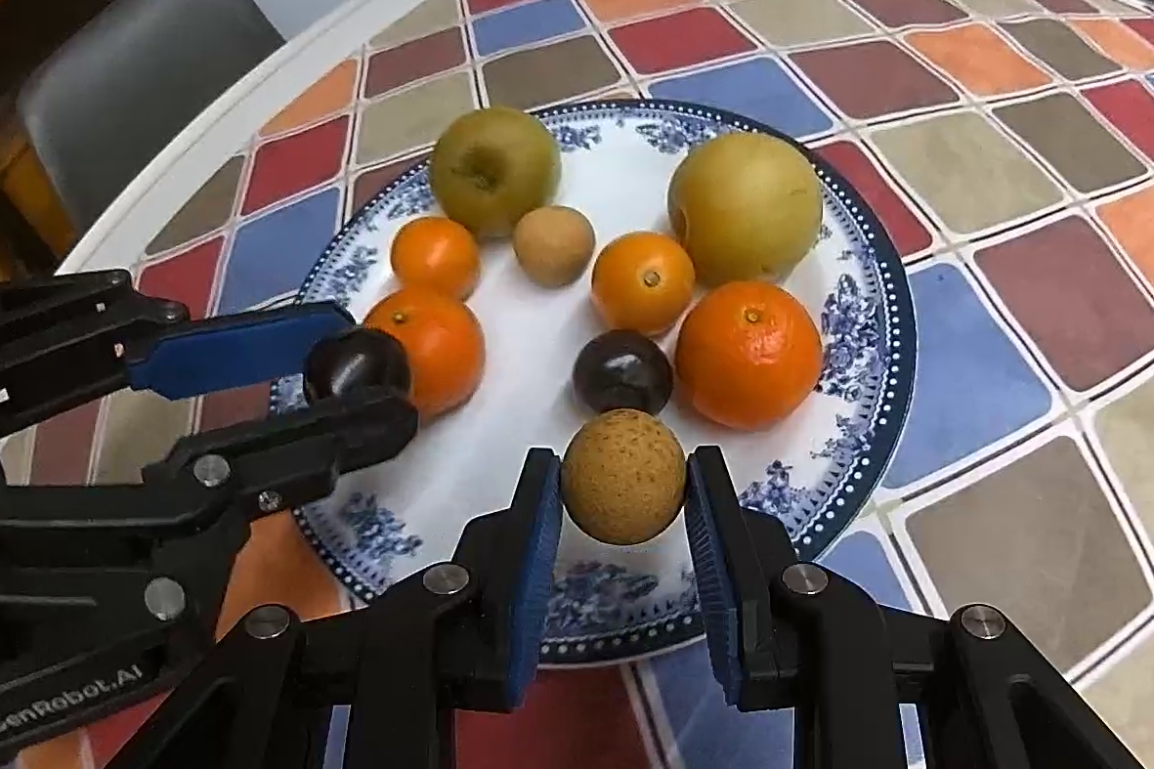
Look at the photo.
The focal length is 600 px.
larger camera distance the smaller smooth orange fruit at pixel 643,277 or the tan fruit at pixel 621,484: smaller smooth orange fruit
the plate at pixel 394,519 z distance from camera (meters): 0.159
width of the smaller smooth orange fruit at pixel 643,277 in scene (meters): 0.030
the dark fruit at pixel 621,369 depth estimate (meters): 0.163
